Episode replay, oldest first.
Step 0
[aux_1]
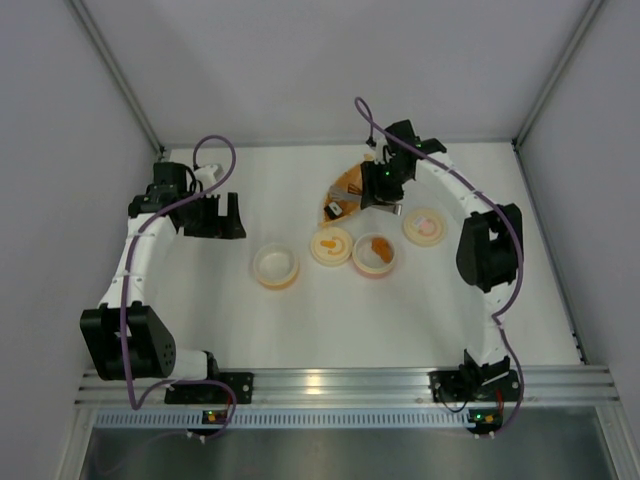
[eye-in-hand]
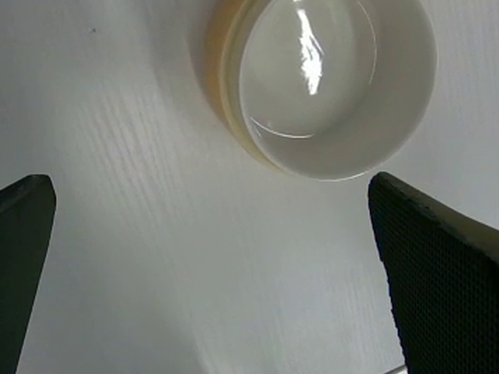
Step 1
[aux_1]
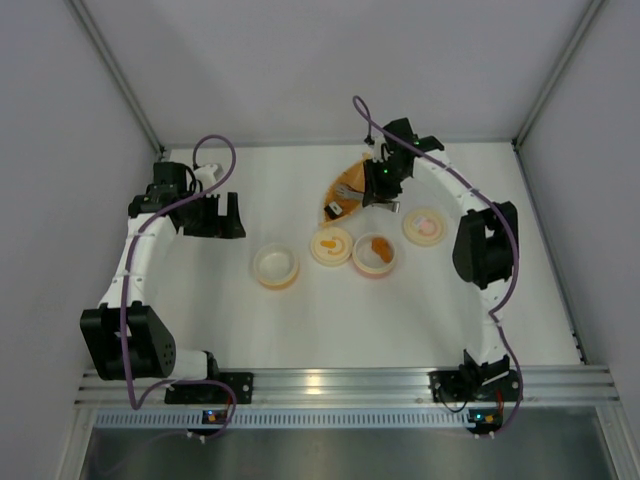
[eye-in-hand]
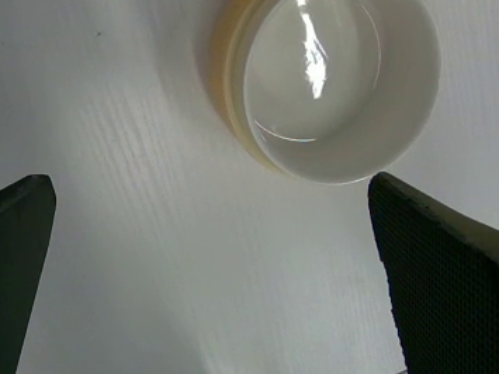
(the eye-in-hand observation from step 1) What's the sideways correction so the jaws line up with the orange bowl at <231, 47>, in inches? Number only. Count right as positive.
0.5
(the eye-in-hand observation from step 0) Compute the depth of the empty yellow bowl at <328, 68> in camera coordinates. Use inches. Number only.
12.2
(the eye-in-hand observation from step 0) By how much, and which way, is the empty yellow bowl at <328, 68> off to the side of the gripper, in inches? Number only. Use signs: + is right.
2.7
